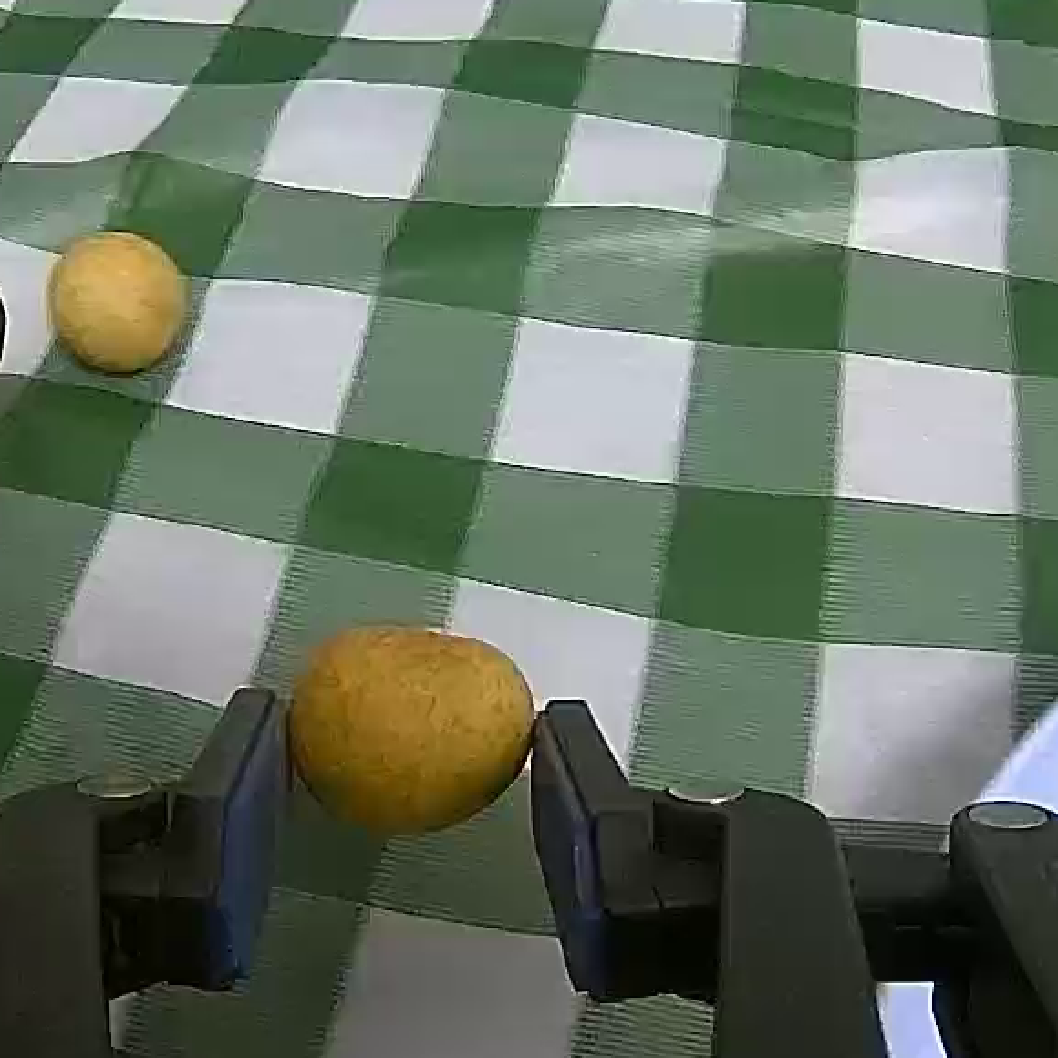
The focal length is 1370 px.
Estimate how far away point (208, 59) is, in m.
0.31
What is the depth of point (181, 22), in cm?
32.4
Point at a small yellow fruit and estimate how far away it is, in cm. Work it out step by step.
Position in the image: (409, 721)
Edge pixels: (384, 831), (431, 631)
Size in the image = sqrt((431 - 384)**2 + (831 - 631)**2) = 205 px
True size ~ 2.1 cm
Depth = focal length * true size / size in the image = 1370 * 2.1 / 205 = 14.0 cm
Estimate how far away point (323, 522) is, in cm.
23.2
